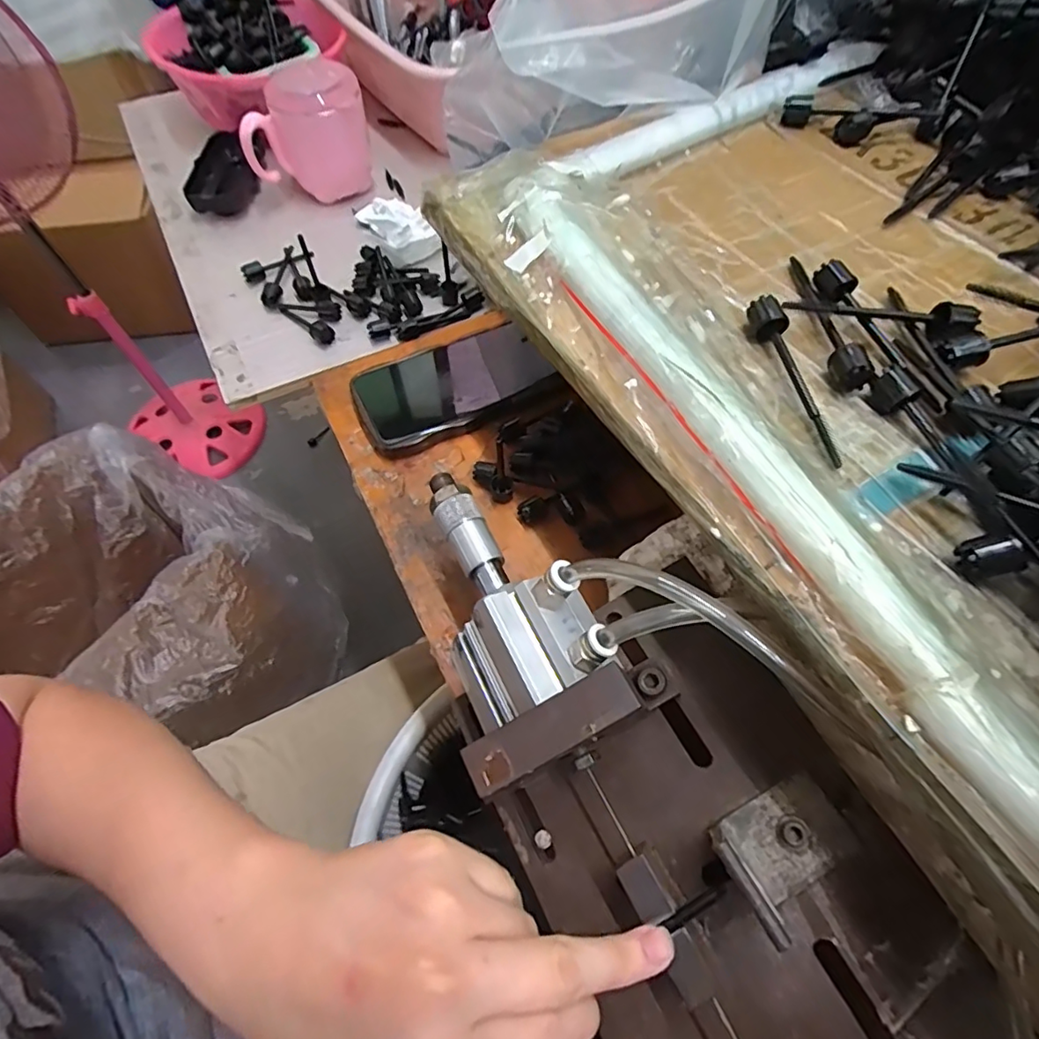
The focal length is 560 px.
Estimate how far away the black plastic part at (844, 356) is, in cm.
26.0
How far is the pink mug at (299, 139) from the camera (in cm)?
51.6
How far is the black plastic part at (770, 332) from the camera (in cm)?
24.0
